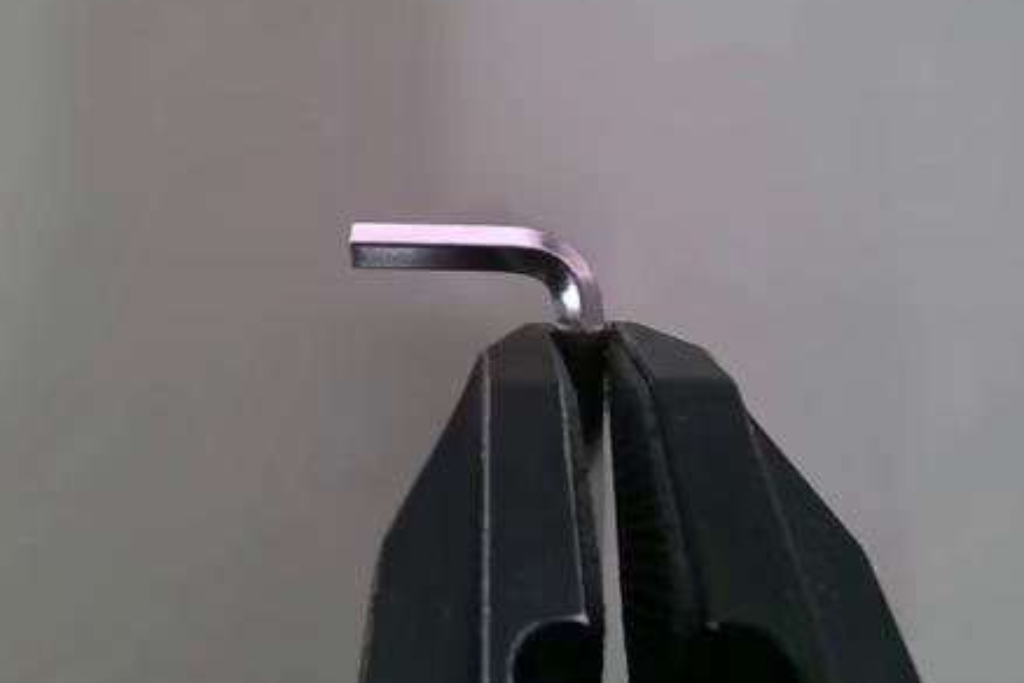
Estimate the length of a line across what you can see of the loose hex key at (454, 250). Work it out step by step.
Actual size ≈ 2.6 cm
Endpoints: (355, 222), (598, 291)
Size in the image = √((598 - 355)² + (291 - 222)²) = 253 px
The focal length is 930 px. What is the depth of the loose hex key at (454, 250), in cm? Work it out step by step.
Distance = focal length × actual size / size in the image = 930 × 2.6 / 253 = 9.6 cm
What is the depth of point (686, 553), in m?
0.063
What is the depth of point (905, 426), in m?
0.109
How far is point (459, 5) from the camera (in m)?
0.115
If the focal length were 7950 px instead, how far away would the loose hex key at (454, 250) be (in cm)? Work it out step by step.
Distance = focal length × actual size / size in the image = 7950 × 2.6 / 253 = 81.7 cm
